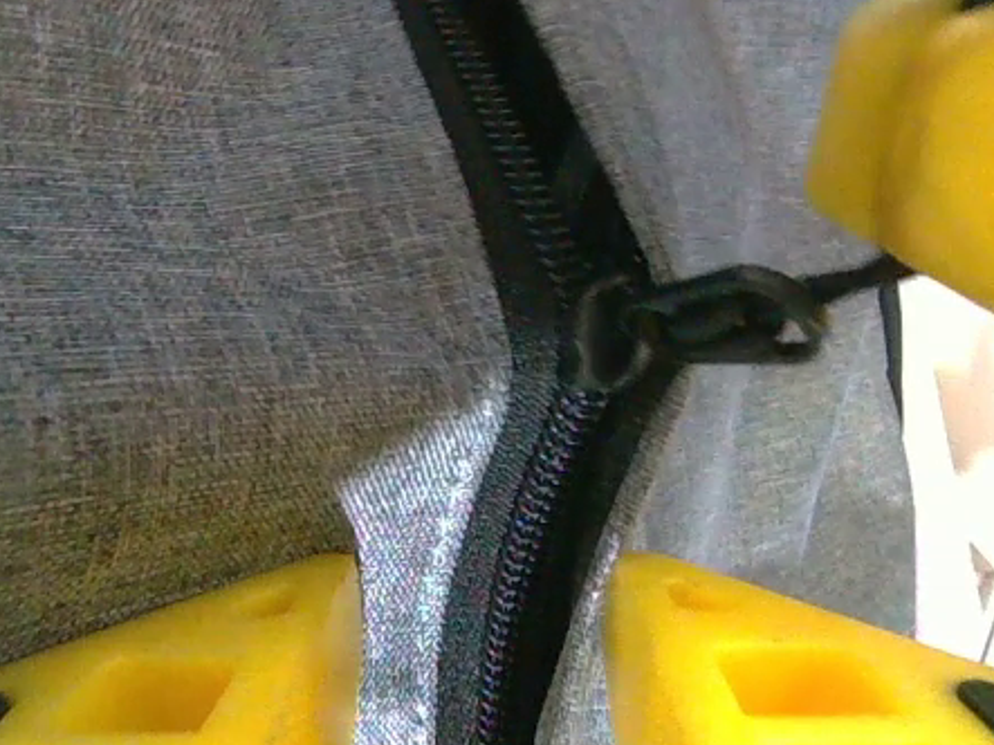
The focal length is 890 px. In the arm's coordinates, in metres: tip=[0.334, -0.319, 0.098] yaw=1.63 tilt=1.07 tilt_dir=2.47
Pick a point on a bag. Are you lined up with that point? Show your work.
Bag: pixel (229, 93)
Where the gripper would land if lowered straight down: (448, 596)
Gap right in the picture ≈ -0.028 m
Gap up in the picture ≈ 0.052 m
Picture right, in the arm's axes = (cos(yaw), sin(yaw)) = (cos(1.63), sin(1.63)) = (-0.059, 0.998)
Picture up, in the arm's axes = (-sin(yaw), cos(yaw)) = (-0.998, -0.059)
Move = gap right × picture right + gap up × picture up = -0.028 × (-0.059, 0.998) + 0.052 × (-0.998, -0.059) = (-0.050, -0.031) m
Goal = tip + move = (0.334, -0.319) + (-0.050, -0.031) = (0.284, -0.350) m
Distance to move = √((-0.050)² + (-0.031)²) = 0.059 m
Lined up (within 0.02 m)? 0.059 ≥ 0.02, so no
